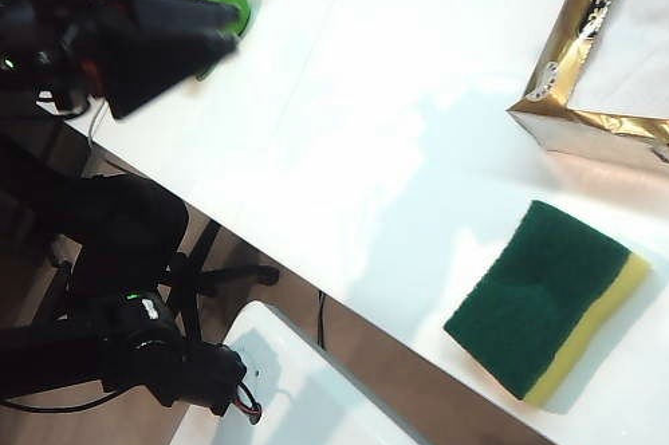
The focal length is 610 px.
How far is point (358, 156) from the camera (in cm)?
57.2
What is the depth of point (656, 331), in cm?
32.9
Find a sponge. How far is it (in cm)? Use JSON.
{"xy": [562, 276], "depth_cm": 35.1}
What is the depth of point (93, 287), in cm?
185.5
